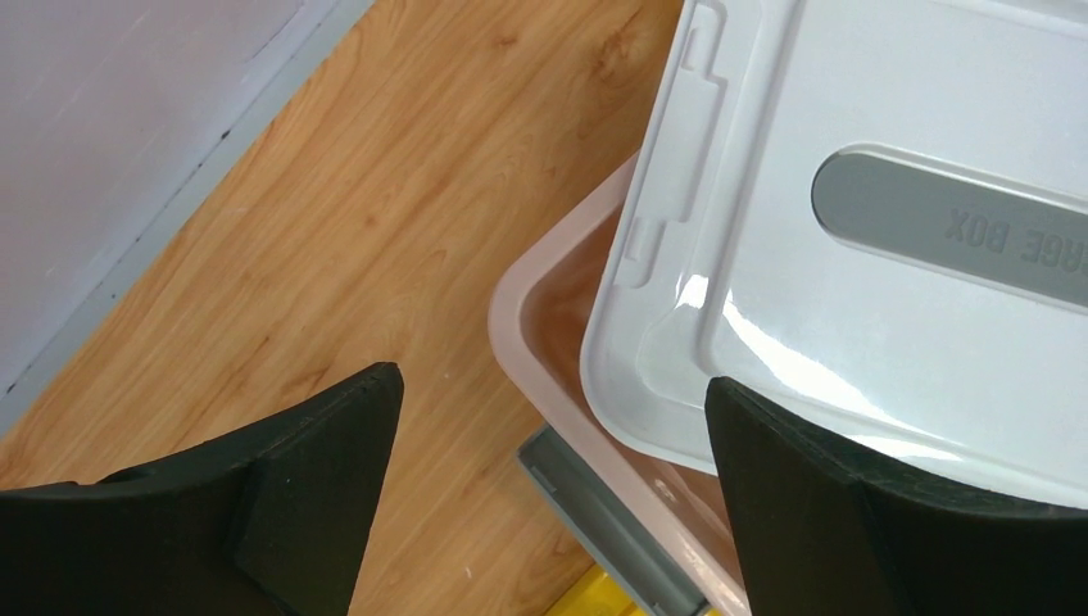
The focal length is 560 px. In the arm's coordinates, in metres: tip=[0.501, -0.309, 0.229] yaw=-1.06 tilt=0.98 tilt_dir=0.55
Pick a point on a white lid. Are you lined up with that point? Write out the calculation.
White lid: pixel (901, 330)
Where the gripper would land, going straight down: (562, 380)
Offset right in the picture ≈ 0.120 m
Offset up in the picture ≈ 0.020 m
Picture right, in the arm's axes = (cos(yaw), sin(yaw)) = (cos(-1.06), sin(-1.06)) = (0.489, -0.872)
Picture up, in the arm's axes = (-sin(yaw), cos(yaw)) = (0.872, 0.489)
Move = offset right × picture right + offset up × picture up = 0.120 × (0.489, -0.872) + 0.020 × (0.872, 0.489) = (0.076, -0.095) m
Goal = tip + move = (0.501, -0.309) + (0.076, -0.095) = (0.577, -0.404) m
Distance to move = √(0.076² + (-0.095)²) = 0.122 m
Lined up (within 0.02 m)? 0.122 ≥ 0.02, so no
